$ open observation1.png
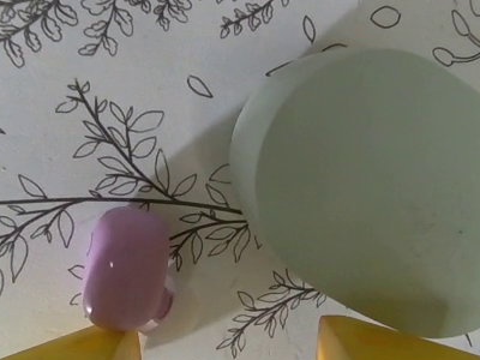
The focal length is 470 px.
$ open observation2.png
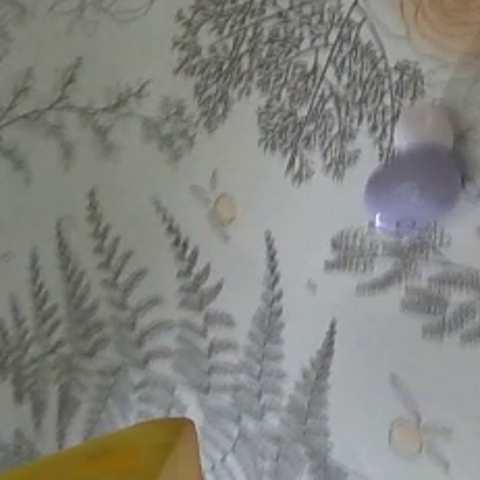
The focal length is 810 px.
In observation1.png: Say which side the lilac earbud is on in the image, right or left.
Left.
